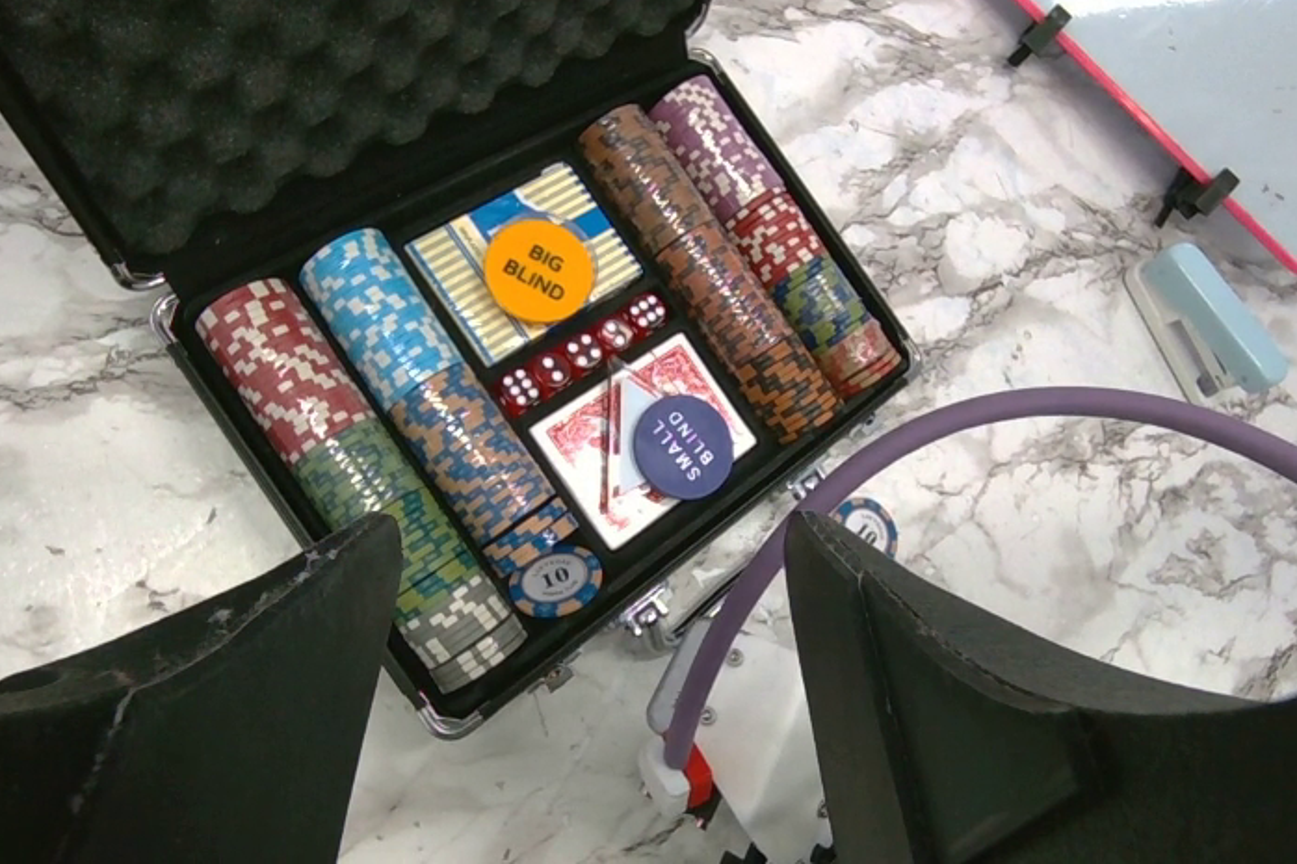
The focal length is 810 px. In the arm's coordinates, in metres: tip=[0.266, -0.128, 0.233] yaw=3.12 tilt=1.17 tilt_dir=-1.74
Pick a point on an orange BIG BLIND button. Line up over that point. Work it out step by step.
Orange BIG BLIND button: pixel (537, 255)
Where the gripper would land: (469, 593)
Offset right in the image ≈ 0.023 m
Offset up in the image ≈ 0.148 m
Image right, in the arm's axes = (cos(yaw), sin(yaw)) = (cos(3.12), sin(3.12)) = (-1.000, 0.022)
Image up, in the arm's axes = (-sin(yaw), cos(yaw)) = (-0.022, -1.000)
Move = offset right × image right + offset up × image up = 0.023 × (-1.000, 0.022) + 0.148 × (-0.022, -1.000) = (-0.026, -0.147) m
Goal = tip + move = (0.266, -0.128) + (-0.026, -0.147) = (0.240, -0.275) m
Length of the move = √((-0.026)² + (-0.147)²) = 0.149 m
Lined up before the move (within 0.02 m)? 0.149 ≥ 0.02, so no
